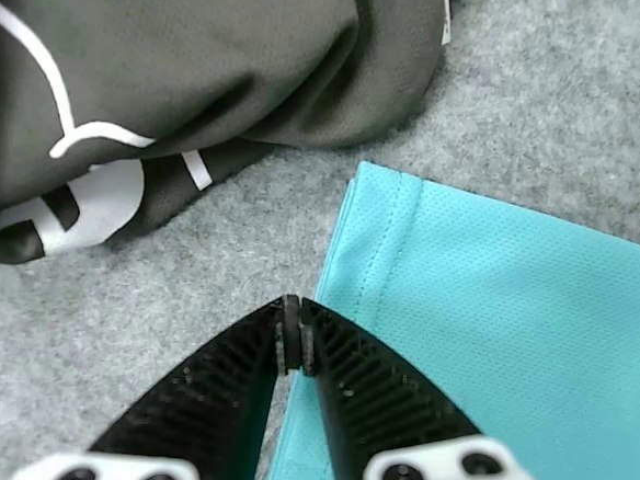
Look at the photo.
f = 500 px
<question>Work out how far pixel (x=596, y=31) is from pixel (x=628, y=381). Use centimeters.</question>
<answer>That's roughly 10.7 centimeters.</answer>
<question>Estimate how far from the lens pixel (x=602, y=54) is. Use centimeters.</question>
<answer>It's about 15.6 centimeters away.</answer>
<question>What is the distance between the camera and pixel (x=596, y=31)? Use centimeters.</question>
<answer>Depth: 15.6 centimeters.</answer>
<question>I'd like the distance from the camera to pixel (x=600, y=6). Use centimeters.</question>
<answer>Looks like 15.6 centimeters.</answer>
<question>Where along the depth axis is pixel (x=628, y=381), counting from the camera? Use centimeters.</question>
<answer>That's 14.2 centimeters.</answer>
